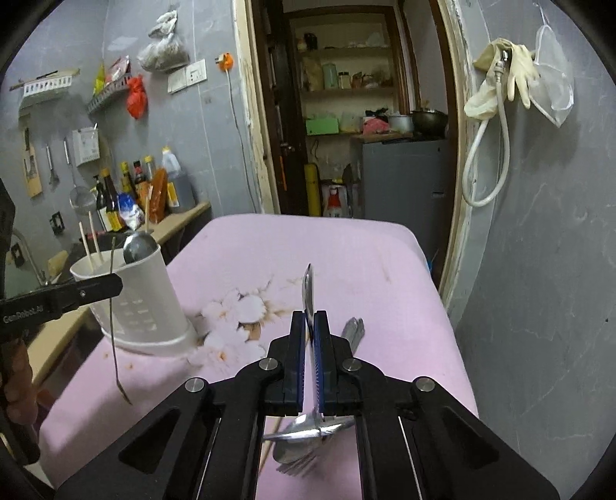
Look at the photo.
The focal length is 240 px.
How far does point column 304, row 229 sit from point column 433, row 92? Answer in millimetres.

1318

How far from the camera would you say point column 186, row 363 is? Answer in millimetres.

234

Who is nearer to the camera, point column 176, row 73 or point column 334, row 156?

point column 176, row 73

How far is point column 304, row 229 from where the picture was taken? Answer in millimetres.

490

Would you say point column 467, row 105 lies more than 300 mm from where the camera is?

yes

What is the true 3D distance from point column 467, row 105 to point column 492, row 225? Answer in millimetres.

446

